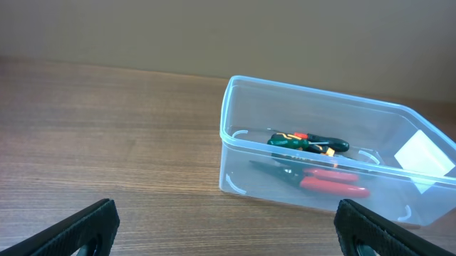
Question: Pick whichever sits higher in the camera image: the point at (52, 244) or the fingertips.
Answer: the fingertips

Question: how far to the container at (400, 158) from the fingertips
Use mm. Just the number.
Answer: 408

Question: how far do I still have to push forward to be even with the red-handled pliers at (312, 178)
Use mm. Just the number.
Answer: 148

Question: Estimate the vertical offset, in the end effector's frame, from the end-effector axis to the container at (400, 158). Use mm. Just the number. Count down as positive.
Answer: +142

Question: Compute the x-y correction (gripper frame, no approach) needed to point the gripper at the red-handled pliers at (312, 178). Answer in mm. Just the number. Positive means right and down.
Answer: +98, +100

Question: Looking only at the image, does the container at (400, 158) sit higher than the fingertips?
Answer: yes

